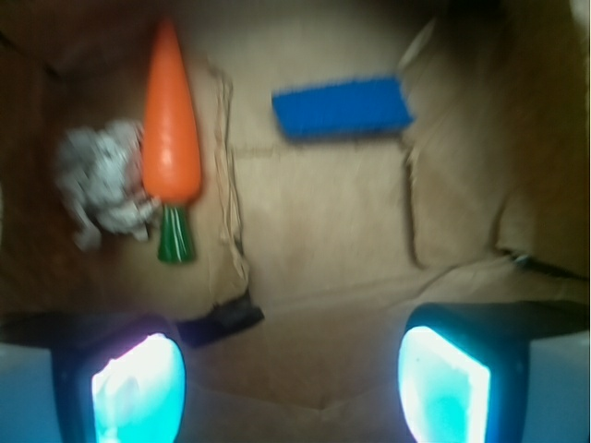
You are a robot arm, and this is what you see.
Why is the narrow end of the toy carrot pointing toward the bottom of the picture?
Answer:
It isn't; the carrot's narrow end points toward the top of the picture.
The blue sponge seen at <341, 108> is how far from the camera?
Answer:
approx. 156mm
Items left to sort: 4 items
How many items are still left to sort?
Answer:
4 items
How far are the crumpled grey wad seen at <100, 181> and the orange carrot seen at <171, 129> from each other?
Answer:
approx. 42mm
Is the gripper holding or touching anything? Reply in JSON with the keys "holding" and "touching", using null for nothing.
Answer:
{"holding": null, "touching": null}
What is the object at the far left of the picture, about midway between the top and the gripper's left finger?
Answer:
A crumpled grey wad
